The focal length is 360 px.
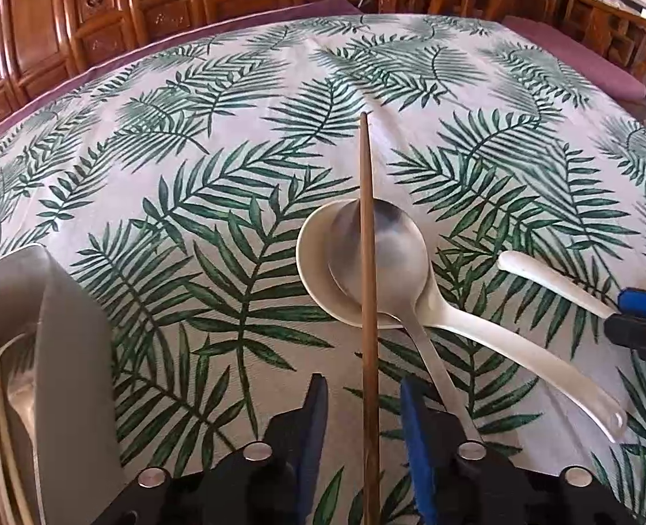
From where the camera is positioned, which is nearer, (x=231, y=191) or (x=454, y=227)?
(x=454, y=227)

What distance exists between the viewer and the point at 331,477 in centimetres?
11.3

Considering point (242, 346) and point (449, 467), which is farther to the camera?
point (242, 346)

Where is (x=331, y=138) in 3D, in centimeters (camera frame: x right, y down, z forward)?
(0.4, -8.4, 22.9)

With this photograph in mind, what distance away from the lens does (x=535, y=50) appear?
38.6 cm

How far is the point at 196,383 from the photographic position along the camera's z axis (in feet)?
0.450

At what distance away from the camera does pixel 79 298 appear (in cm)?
13.0

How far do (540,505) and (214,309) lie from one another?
0.481ft

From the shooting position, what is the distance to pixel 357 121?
24.3 cm

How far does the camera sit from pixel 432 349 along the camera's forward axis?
13.7cm

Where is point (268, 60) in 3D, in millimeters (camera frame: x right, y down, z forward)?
(-63, -215, 330)

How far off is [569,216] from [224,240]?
206 millimetres

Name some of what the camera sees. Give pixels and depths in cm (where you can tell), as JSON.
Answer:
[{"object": "white ladle", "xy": [458, 319], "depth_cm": 13.2}, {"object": "palm-leaf cloth", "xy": [251, 147], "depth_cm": 23.0}, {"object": "metal tray", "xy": [9, 365]}, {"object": "metal spoon", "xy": [392, 265], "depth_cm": 14.7}, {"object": "brown chopstick", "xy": [367, 308], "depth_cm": 13.5}]

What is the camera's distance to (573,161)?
217mm

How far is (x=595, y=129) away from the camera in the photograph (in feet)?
0.835

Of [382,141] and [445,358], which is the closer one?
[445,358]

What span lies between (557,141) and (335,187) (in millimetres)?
195

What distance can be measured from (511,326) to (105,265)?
0.714ft
